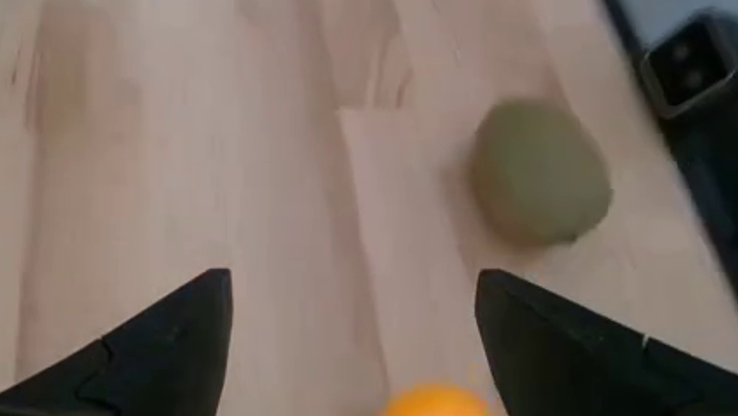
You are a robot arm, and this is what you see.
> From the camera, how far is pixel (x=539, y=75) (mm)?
about 336 mm
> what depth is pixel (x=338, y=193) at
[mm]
about 260 mm
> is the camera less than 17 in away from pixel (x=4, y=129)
yep
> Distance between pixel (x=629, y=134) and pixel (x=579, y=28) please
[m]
about 0.078 m
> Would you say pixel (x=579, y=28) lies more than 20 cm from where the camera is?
yep
